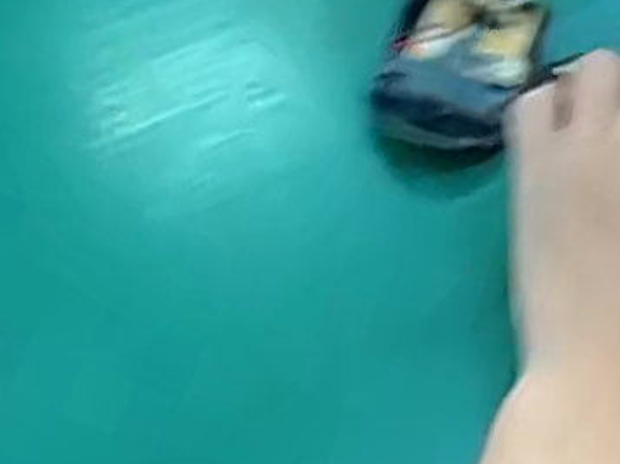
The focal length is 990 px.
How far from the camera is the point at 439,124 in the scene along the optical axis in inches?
13.70

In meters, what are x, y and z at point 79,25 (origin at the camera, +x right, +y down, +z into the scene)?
(-0.124, -0.114, 0.558)

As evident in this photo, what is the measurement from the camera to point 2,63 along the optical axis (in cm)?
54.5

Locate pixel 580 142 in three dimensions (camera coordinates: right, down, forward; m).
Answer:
(0.076, -0.025, 0.269)

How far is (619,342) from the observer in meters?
0.25

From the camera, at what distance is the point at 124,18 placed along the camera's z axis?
1.864 ft

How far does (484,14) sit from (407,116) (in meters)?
0.07

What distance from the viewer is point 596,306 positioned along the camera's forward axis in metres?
0.25

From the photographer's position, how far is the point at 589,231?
260 millimetres

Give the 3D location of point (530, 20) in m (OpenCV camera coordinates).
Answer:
(0.089, -0.086, 0.388)

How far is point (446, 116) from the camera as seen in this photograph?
0.35 meters

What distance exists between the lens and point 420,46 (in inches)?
14.19

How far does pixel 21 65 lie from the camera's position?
553 millimetres
